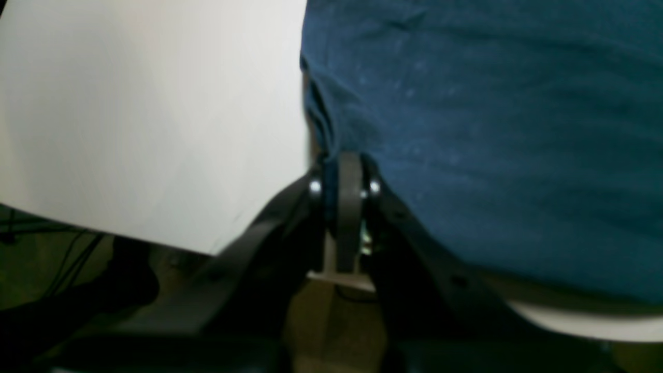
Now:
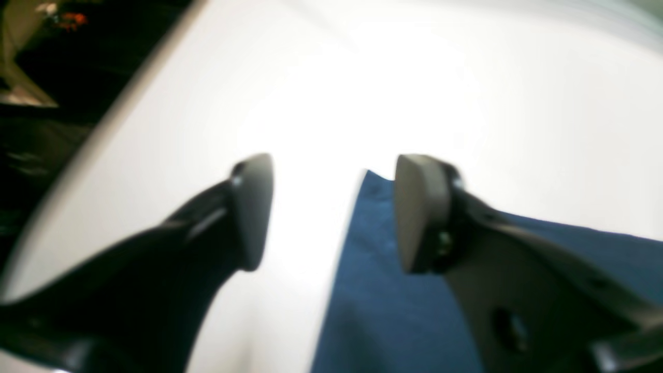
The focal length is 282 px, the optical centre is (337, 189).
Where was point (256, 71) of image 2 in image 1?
out of view
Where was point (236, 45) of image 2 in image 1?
out of view
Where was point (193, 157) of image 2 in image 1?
out of view
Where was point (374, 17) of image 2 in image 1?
out of view
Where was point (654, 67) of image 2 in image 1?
out of view
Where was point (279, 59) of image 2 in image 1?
out of view
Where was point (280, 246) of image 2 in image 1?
out of view
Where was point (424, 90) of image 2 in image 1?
out of view
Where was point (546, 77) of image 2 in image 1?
out of view
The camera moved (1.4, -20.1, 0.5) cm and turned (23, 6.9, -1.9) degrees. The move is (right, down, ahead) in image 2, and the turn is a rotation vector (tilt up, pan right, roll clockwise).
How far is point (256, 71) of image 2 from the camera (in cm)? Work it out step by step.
Match in image 1: out of view, so can't triangulate
Depth ≈ 34.5 cm
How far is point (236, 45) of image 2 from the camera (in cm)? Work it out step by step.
Match in image 1: out of view, so can't triangulate
Depth ≈ 36.7 cm
